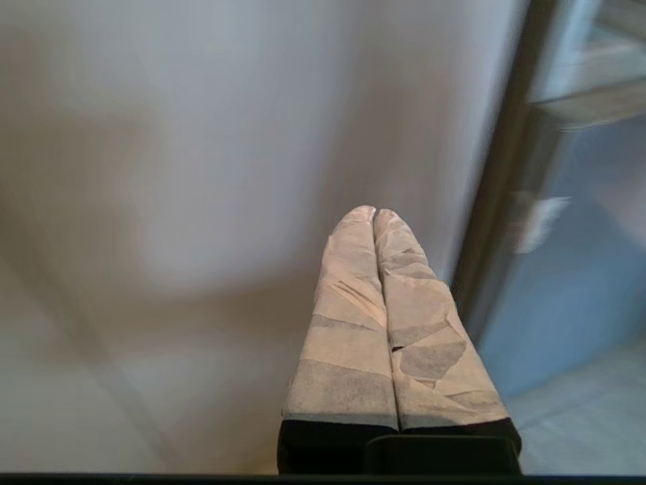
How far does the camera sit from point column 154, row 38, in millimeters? 266 mm, roughly.
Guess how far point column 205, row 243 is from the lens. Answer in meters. Somewhere near 0.383 m.
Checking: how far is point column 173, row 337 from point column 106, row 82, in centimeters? Best guess: 25.1 cm.
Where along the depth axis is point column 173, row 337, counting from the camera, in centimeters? The depth is 42.8 cm.
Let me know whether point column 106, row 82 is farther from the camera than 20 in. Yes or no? No
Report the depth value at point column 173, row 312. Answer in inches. I'd estimate 16.0 in.
